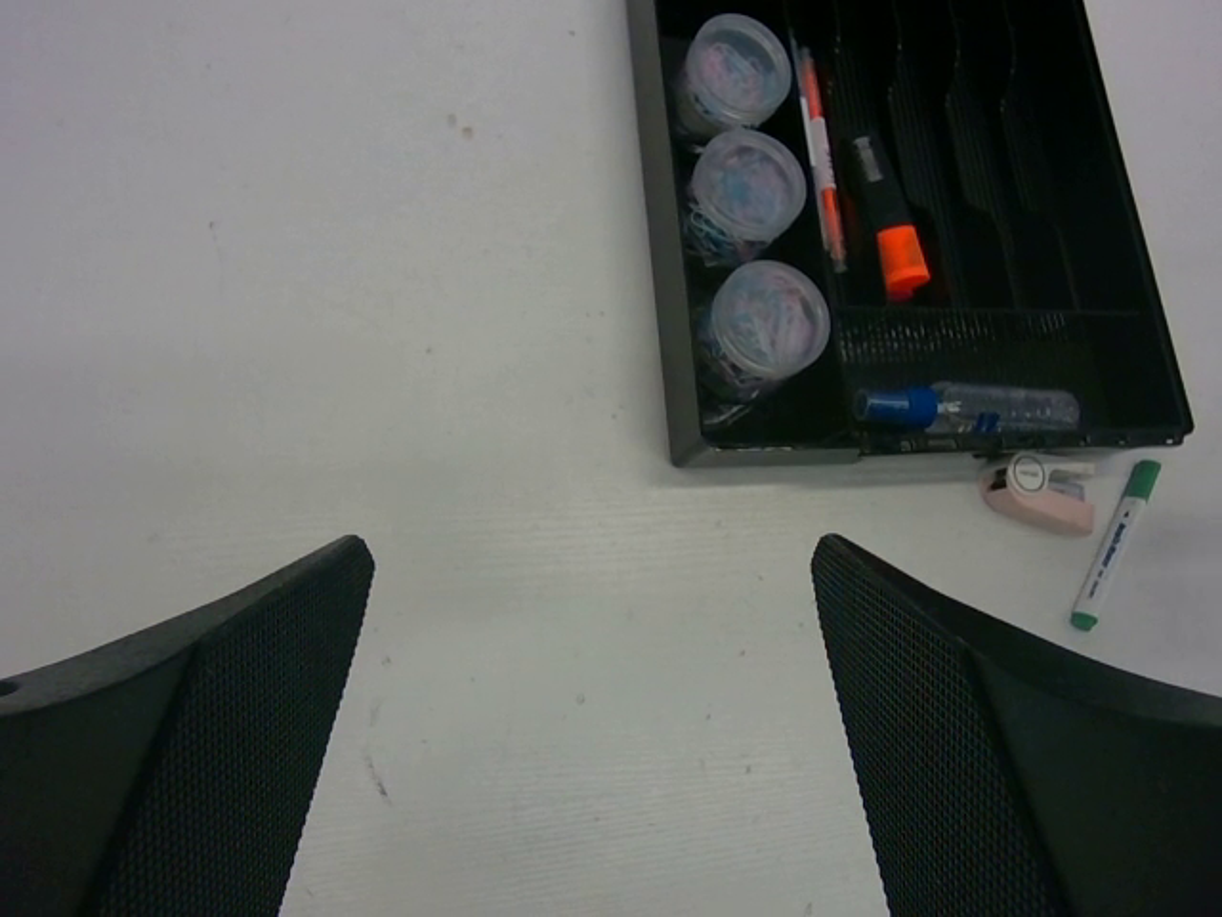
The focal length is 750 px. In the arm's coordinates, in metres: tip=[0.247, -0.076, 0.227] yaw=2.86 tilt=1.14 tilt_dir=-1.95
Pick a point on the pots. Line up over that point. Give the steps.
Pots: pixel (745, 186)
Where the gripper would land: (503, 643)
Gap right in the picture ~ 0.112 m
Gap up in the picture ~ 0.232 m
Picture right, in the arm's axes = (cos(yaw), sin(yaw)) = (cos(2.86), sin(2.86)) = (-0.961, 0.278)
Picture up, in the arm's axes = (-sin(yaw), cos(yaw)) = (-0.278, -0.961)
Move = gap right * picture right + gap up * picture up = 0.112 * (-0.961, 0.278) + 0.232 * (-0.278, -0.961) = (-0.172, -0.192) m
Target = tip + move = (0.247, -0.076) + (-0.172, -0.192) = (0.075, -0.268) m
Length of the move = sqrt((-0.172)**2 + (-0.192)**2) = 0.258 m
Lined up before moving (within 0.02 m)? 0.258 >= 0.02, so no
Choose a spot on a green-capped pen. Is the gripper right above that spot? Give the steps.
Green-capped pen: pixel (1116, 545)
Where the gripper would land: (503, 643)
Gap right in the picture ~ 0.362 m
Gap up in the picture ~ 0.060 m
Picture right, in the arm's axes = (cos(yaw), sin(yaw)) = (cos(2.86), sin(2.86)) = (-0.961, 0.278)
Picture up, in the arm's axes = (-sin(yaw), cos(yaw)) = (-0.278, -0.961)
Move = gap right * picture right + gap up * picture up = 0.362 * (-0.961, 0.278) + 0.060 * (-0.278, -0.961) = (-0.365, 0.043) m
Target = tip + move = (0.247, -0.076) + (-0.365, 0.043) = (-0.118, -0.033) m
Length of the move = sqrt((-0.365)**2 + 0.043**2) = 0.368 m
Lined up (within 0.02 m)? 0.368 >= 0.02, so no
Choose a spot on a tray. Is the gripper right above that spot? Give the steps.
Tray: pixel (659, 287)
Where the gripper would land: (503, 643)
Gap right in the picture ~ 0.073 m
Gap up in the picture ~ 0.186 m
Picture right, in the arm's axes = (cos(yaw), sin(yaw)) = (cos(2.86), sin(2.86)) = (-0.961, 0.278)
Picture up, in the arm's axes = (-sin(yaw), cos(yaw)) = (-0.278, -0.961)
Move = gap right * picture right + gap up * picture up = 0.073 * (-0.961, 0.278) + 0.186 * (-0.278, -0.961) = (-0.122, -0.158) m
Target = tip + move = (0.247, -0.076) + (-0.122, -0.158) = (0.125, -0.234) m
Length of the move = sqrt((-0.122)**2 + (-0.158)**2) = 0.200 m
Lined up (within 0.02 m)? 0.200 >= 0.02, so no
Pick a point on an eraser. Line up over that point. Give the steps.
Eraser: pixel (1041, 491)
Where the gripper would land: (503, 643)
Gap right in the picture ~ 0.294 m
Gap up in the picture ~ 0.084 m
Picture right, in the arm's axes = (cos(yaw), sin(yaw)) = (cos(2.86), sin(2.86)) = (-0.961, 0.278)
Picture up, in the arm's axes = (-sin(yaw), cos(yaw)) = (-0.278, -0.961)
Move = gap right * picture right + gap up * picture up = 0.294 * (-0.961, 0.278) + 0.084 * (-0.278, -0.961) = (-0.306, 0.001) m
Target = tip + move = (0.247, -0.076) + (-0.306, 0.001) = (-0.059, -0.075) m
Length of the move = sqrt((-0.306)**2 + 0.001**2) = 0.306 m
Lined up before moving (within 0.02 m)? 0.306 >= 0.02, so no
